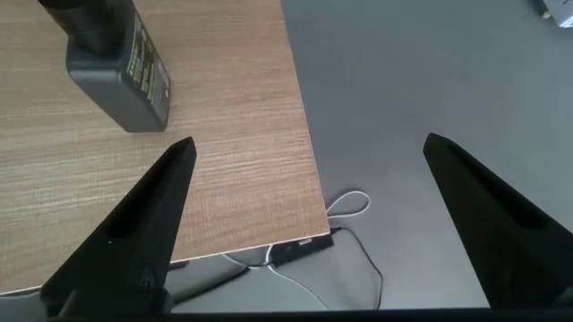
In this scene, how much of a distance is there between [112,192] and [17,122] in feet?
0.35

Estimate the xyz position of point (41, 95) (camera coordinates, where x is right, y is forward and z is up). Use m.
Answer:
(-0.222, 0.268, 0.060)

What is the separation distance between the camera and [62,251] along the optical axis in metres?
0.23

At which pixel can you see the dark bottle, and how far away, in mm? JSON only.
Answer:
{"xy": [121, 62], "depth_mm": 184}

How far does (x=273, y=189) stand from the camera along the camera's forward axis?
0.901ft

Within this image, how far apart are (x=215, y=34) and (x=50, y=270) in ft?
0.86

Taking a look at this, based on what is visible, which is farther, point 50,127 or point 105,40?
point 50,127

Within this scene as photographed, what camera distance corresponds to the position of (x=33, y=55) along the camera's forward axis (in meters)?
0.28

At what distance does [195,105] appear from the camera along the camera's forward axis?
0.29 meters

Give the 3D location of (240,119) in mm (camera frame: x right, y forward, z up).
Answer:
(-43, 290, 41)

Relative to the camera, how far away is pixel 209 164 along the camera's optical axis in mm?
272

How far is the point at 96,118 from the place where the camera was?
0.884 feet

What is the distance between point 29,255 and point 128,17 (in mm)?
198

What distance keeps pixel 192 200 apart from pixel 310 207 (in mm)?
107

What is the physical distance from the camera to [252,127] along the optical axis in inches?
11.39

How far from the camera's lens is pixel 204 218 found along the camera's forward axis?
0.26 metres

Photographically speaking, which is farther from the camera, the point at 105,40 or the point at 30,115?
the point at 30,115
